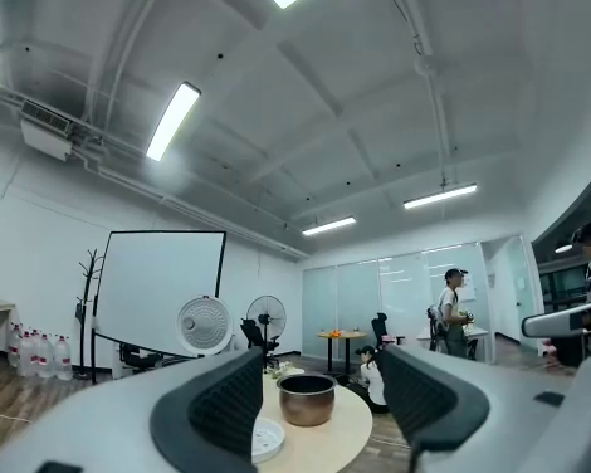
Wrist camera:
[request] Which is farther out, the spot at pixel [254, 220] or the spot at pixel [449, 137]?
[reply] spot at pixel [254, 220]
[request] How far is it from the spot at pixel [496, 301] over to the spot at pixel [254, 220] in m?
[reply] 5.32
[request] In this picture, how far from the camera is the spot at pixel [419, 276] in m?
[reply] 3.30
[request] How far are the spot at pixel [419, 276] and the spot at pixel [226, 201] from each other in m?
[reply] 4.38
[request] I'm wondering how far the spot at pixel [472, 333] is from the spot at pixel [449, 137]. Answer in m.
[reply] 3.12
